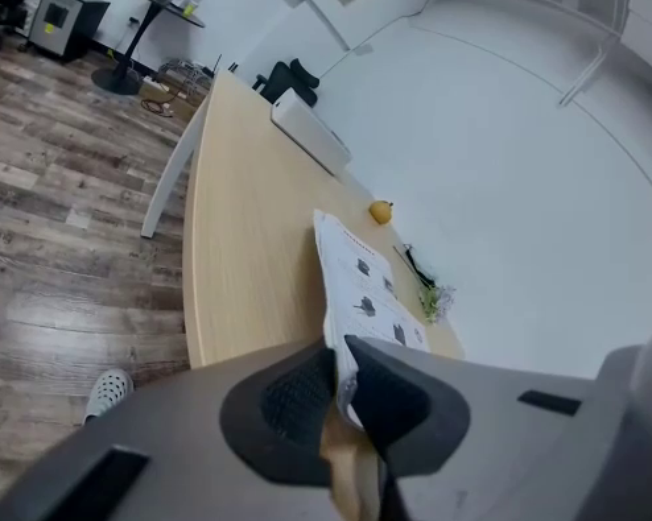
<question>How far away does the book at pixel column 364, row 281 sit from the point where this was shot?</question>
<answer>Its depth is about 0.206 m.</answer>
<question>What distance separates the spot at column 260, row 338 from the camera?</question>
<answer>Depth: 0.133 m.</answer>
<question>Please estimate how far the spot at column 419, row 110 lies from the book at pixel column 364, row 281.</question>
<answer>About 1.407 m.</answer>
